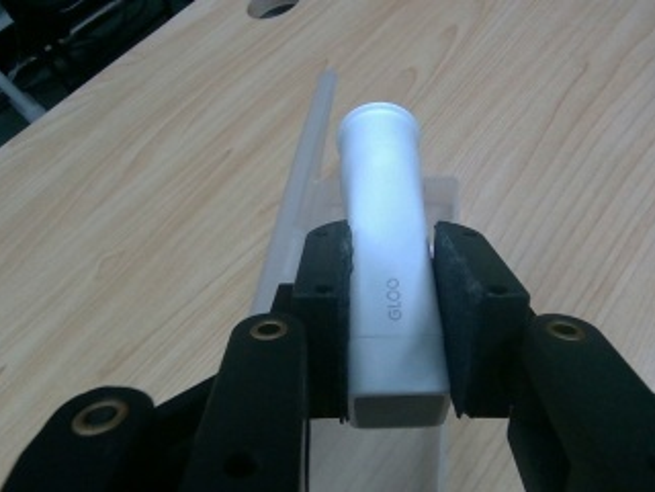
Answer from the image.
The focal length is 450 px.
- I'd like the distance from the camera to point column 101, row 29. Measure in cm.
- about 162.6 cm
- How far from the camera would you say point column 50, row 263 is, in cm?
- about 28.1 cm
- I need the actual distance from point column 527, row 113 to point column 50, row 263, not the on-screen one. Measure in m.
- about 0.297 m
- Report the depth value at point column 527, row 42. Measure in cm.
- about 27.4 cm
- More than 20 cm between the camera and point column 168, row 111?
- yes
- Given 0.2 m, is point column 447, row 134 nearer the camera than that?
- no
